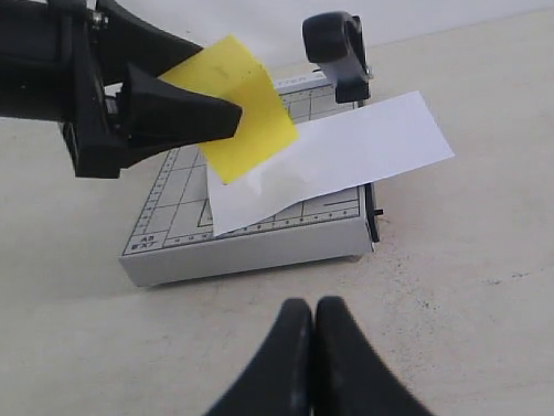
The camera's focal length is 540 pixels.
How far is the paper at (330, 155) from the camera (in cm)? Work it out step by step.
Actual size ~ 17.4 cm
Endpoints: (210, 196), (434, 121)
Size in the image = sqrt((434 - 210)**2 + (196 - 121)**2) = 236 px
Distance from the camera = focal length * actual size / size in the image = 540 * 17.4 / 236 = 39.8 cm
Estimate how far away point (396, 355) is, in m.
0.31
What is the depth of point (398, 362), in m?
0.31
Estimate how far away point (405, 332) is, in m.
0.32
